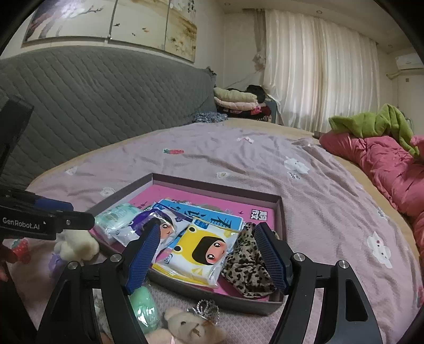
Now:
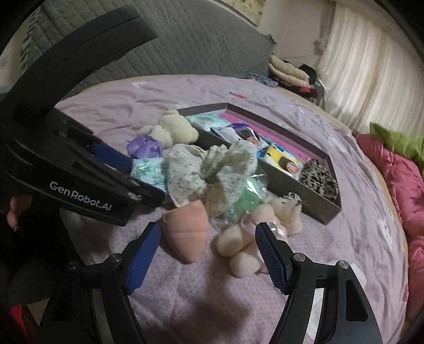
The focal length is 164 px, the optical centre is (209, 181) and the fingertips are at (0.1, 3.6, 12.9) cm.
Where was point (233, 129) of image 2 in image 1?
[131, 229]
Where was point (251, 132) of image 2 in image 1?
[161, 218]
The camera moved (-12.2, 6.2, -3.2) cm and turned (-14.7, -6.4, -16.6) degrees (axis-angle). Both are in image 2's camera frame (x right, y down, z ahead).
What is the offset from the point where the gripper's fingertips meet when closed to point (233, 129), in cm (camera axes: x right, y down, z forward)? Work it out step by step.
Same point in image 1: (131, 229)
Lens distortion: too large to triangulate
Estimated depth: about 24.0 cm
Right of the camera: about 3.7 cm
Down from the camera: about -7.9 cm
From the fingertips = (right, down, depth) - fingertips = (3.7, -7.9, 24.0) - (0.1, 3.6, 12.9) = (3.6, -11.5, 11.1) cm
If I closed now, would that point be between the fingertips? no
